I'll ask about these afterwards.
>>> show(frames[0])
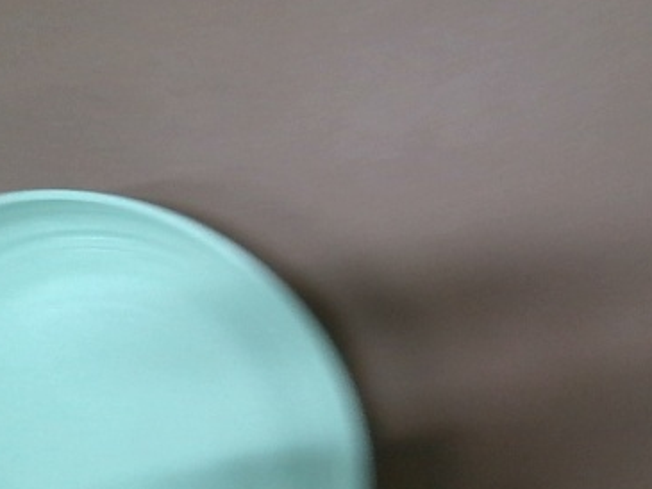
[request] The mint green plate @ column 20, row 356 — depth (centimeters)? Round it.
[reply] 25cm
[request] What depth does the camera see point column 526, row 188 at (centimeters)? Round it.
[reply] 24cm
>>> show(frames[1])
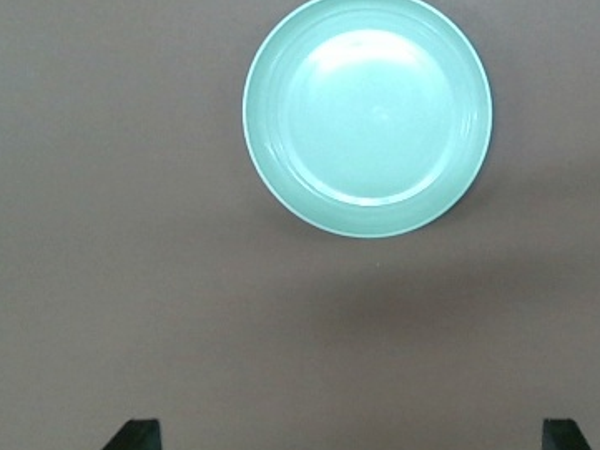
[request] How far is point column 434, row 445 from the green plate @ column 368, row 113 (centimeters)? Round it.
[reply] 31cm
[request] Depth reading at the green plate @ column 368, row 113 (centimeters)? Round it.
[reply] 52cm
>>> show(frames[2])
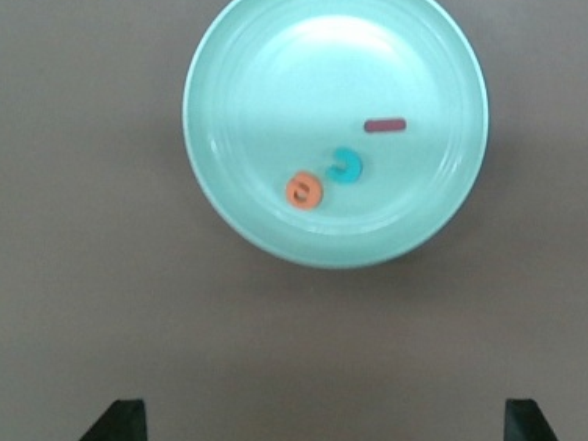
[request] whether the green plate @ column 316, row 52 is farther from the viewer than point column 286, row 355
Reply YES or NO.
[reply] NO
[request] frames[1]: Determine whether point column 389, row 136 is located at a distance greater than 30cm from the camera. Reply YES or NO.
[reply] YES
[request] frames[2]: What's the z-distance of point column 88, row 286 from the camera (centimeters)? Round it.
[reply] 47cm
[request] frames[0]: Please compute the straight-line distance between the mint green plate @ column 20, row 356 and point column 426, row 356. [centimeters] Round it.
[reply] 15cm
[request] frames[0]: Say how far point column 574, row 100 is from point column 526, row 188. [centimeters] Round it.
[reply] 3cm
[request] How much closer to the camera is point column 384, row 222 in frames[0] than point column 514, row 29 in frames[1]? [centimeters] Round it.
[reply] 25cm
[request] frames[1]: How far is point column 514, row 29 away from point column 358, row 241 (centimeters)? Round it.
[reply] 22cm
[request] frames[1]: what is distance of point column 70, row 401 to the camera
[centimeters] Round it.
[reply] 64cm
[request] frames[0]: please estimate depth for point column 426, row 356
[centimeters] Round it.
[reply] 24cm
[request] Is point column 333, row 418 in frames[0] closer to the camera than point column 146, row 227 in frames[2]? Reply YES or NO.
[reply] YES
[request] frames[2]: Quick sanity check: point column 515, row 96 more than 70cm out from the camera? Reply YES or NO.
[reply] NO
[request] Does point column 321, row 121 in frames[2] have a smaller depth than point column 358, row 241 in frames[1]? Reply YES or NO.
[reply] YES
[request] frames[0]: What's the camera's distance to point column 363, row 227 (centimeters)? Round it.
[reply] 24cm
